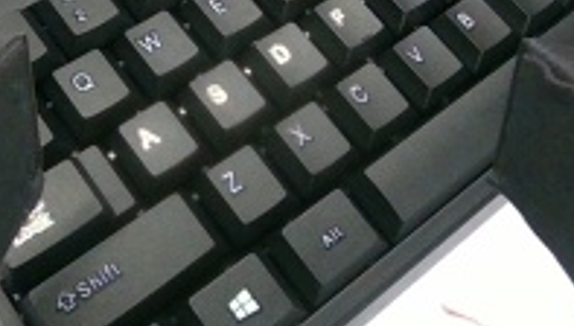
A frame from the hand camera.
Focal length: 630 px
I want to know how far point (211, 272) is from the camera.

Depth: 13.2 centimeters.

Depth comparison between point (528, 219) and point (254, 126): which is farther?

Point (254, 126) is deeper.

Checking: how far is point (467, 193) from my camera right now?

Estimated at 15.2 centimeters.

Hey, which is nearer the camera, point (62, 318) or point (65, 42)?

Point (62, 318) sits closer.

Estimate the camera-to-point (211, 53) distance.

That's 14.9 centimeters.

